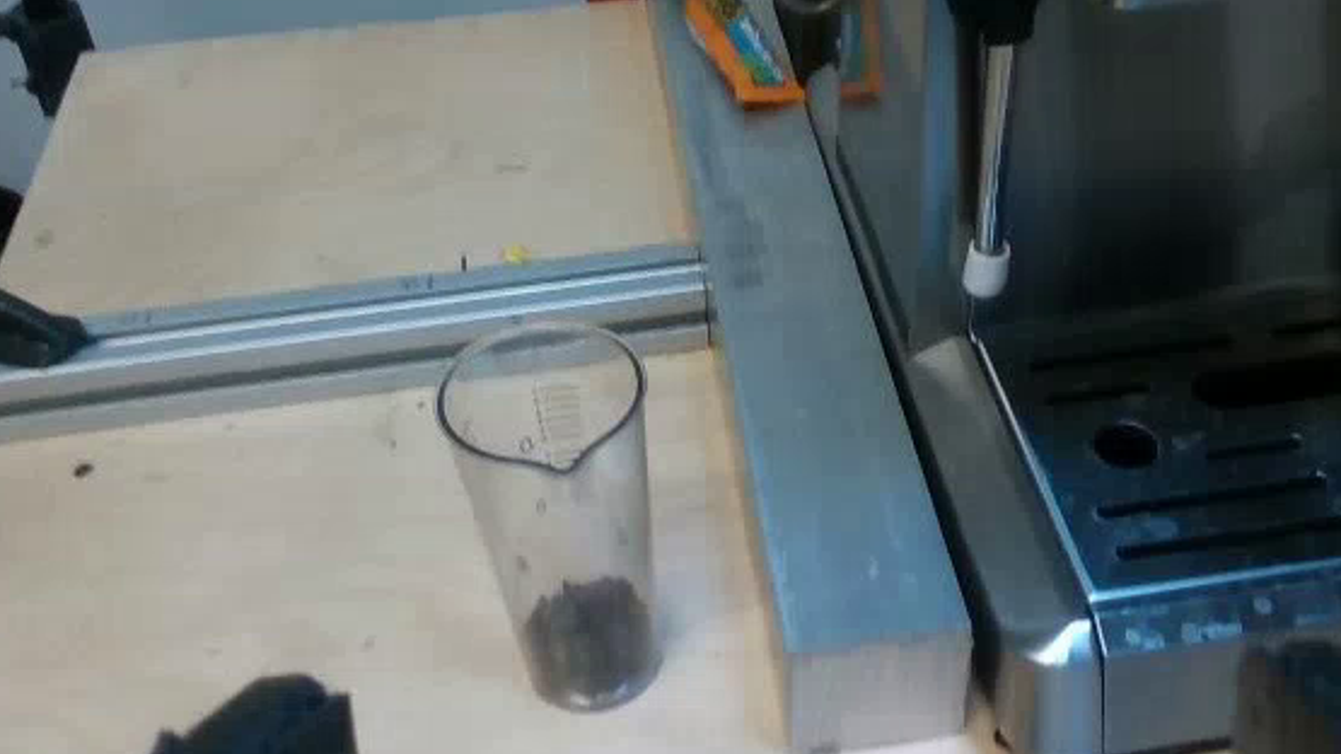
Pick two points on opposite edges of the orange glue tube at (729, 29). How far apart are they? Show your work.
Physical size ~ 2.4 cm
Edges: (703, 47), (751, 15)
Apparent size = sqrt((751 - 703)**2 + (47 - 15)**2) = 58 px
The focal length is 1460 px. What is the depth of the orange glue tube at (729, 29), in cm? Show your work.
Depth = focal length * physical size / apparent size = 1460 * 2.4 / 58 = 60.4 cm
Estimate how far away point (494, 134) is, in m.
0.66
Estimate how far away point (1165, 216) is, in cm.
44.7
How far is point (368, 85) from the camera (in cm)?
68.9
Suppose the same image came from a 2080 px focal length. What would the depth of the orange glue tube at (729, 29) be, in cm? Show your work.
Depth = focal length * physical size / apparent size = 2080 * 2.4 / 58 = 86.1 cm
